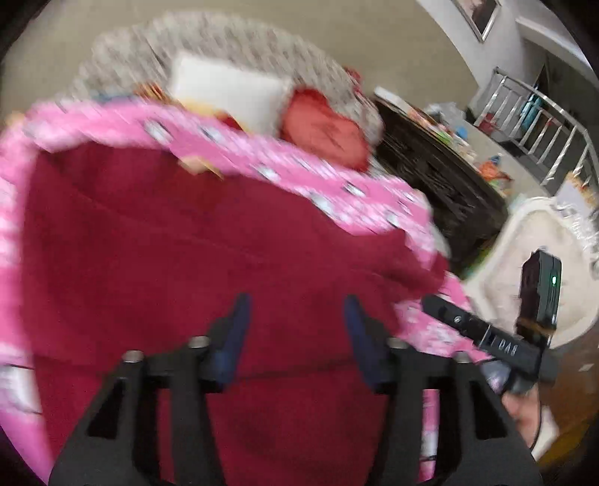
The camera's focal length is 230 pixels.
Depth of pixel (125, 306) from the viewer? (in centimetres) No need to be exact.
14 centimeters

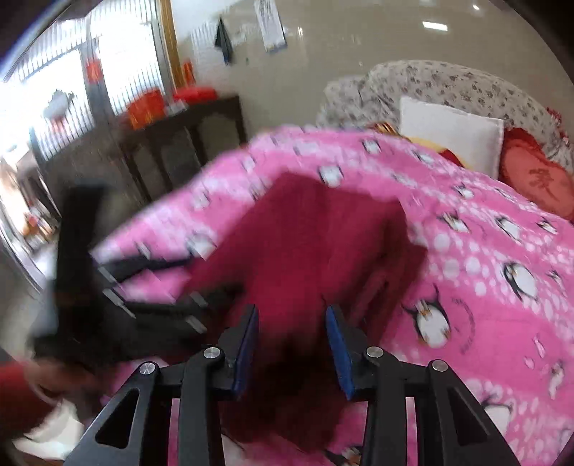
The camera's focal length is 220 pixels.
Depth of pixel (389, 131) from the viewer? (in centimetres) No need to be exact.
63 centimeters

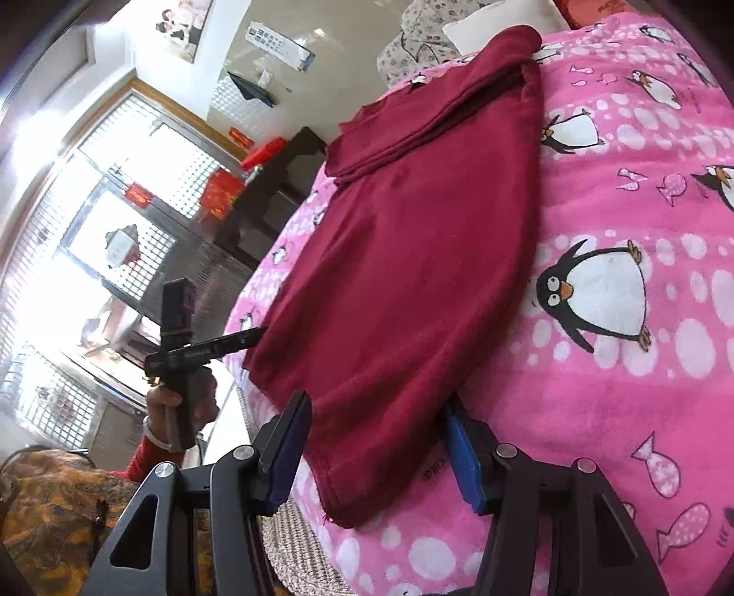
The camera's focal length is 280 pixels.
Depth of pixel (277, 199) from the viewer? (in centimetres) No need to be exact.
239 centimeters

